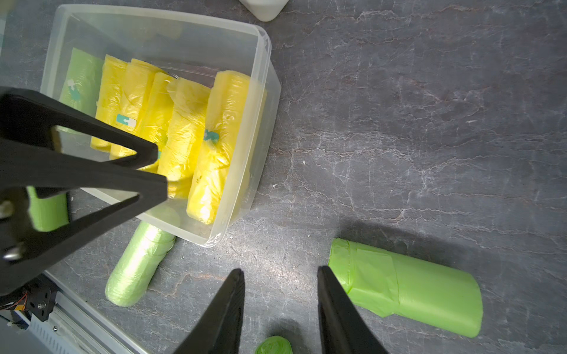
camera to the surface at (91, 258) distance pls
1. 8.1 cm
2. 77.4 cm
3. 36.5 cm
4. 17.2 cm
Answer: 3. 36.5 cm
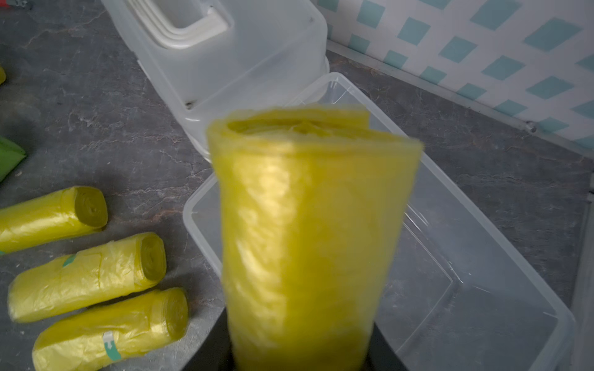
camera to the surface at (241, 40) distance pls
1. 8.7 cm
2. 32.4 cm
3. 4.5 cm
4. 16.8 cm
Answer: 4. 16.8 cm
